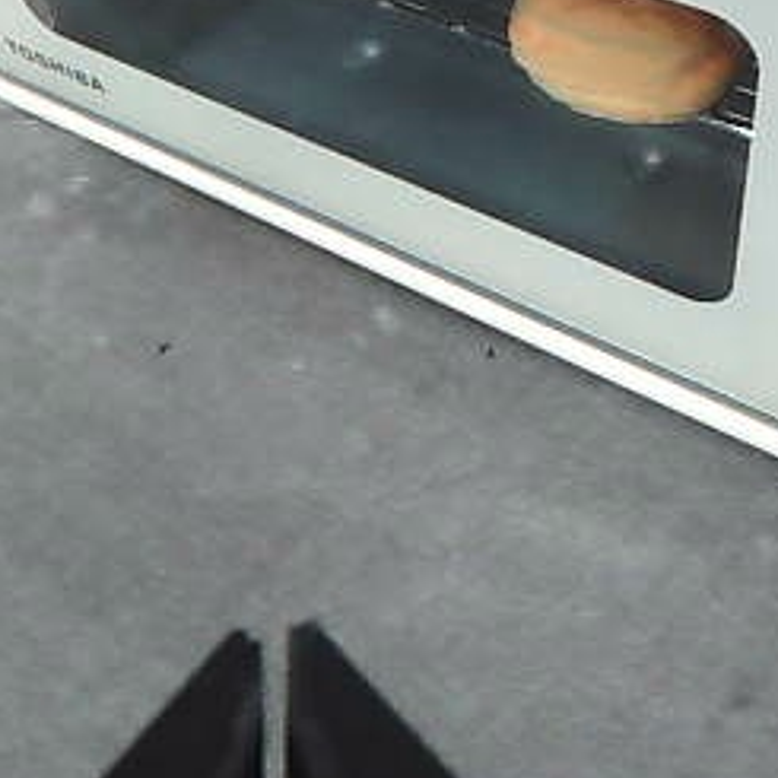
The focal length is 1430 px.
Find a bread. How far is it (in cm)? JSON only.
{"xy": [646, 68], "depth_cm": 28.7}
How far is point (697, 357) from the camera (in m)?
0.352
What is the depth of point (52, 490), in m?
0.421
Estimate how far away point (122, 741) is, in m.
0.371
